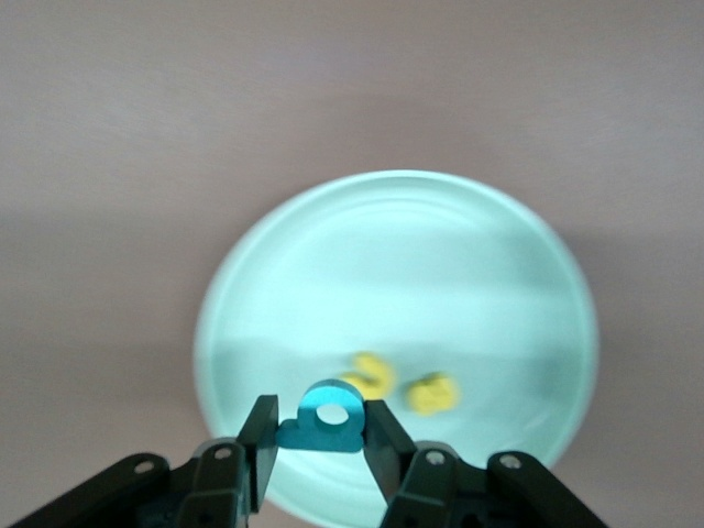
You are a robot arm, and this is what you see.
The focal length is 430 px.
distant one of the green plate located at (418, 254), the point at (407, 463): the green plate located at (418, 254)
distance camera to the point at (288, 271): 221 mm
